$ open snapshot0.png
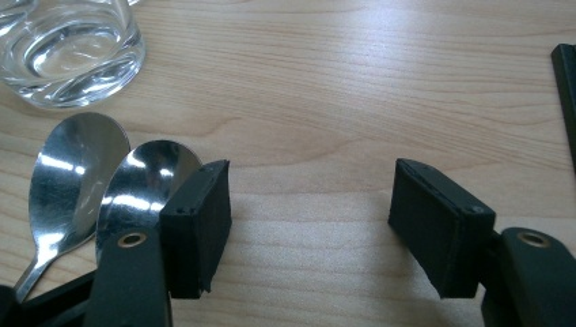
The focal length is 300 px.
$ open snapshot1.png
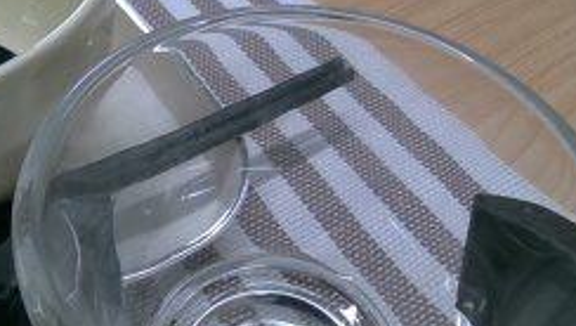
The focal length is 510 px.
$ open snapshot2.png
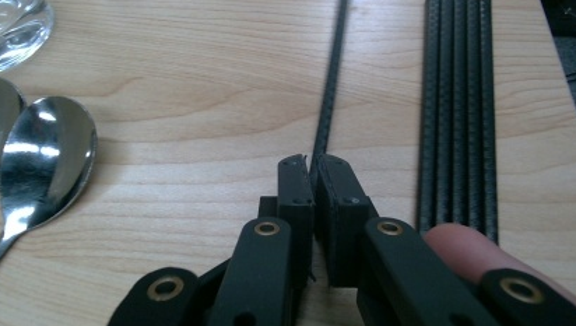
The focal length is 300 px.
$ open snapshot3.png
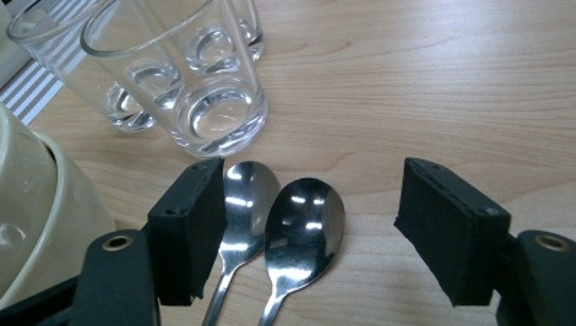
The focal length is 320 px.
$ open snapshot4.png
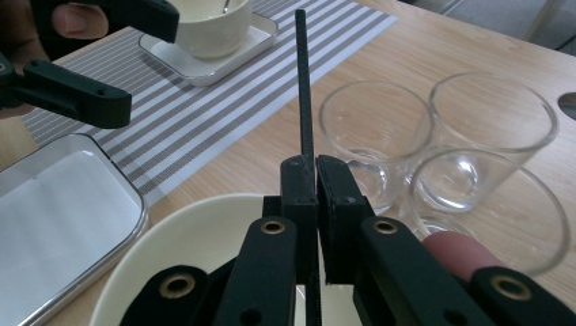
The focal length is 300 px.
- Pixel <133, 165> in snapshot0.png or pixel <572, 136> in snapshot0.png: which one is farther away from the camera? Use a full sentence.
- Comparing how far pixel <133, 165> in snapshot0.png and pixel <572, 136> in snapshot0.png are from the camera, the farther is pixel <572, 136> in snapshot0.png.
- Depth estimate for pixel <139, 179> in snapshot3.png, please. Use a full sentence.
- The range from the camera to pixel <139, 179> in snapshot3.png is 20.3 cm.
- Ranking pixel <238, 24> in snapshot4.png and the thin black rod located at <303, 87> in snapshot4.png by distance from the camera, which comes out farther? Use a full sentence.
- Between pixel <238, 24> in snapshot4.png and the thin black rod located at <303, 87> in snapshot4.png, the greater distance from the camera belongs to pixel <238, 24> in snapshot4.png.
